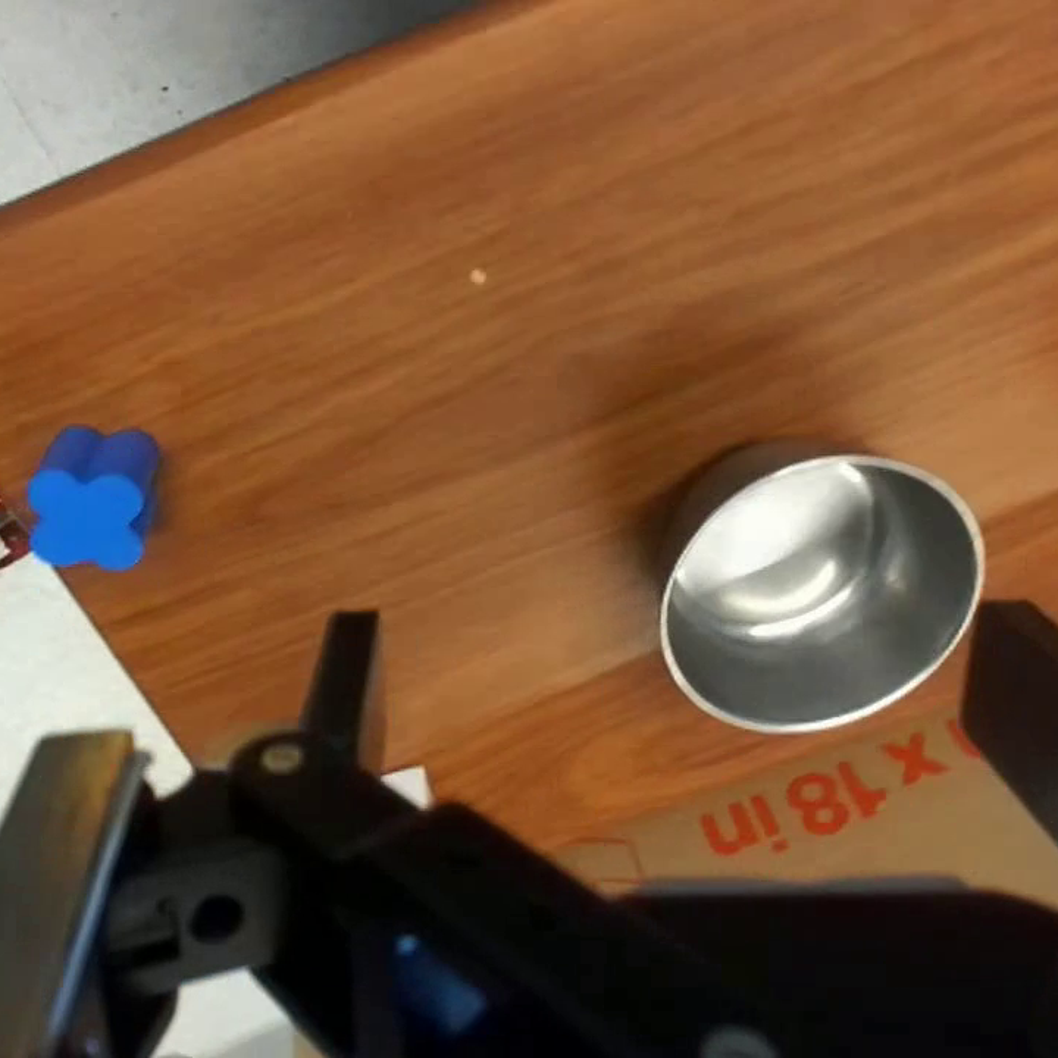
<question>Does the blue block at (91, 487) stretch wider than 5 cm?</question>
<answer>No.</answer>
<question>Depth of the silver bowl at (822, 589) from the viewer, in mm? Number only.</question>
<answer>445</answer>
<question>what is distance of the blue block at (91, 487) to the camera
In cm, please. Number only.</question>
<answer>34.6</answer>
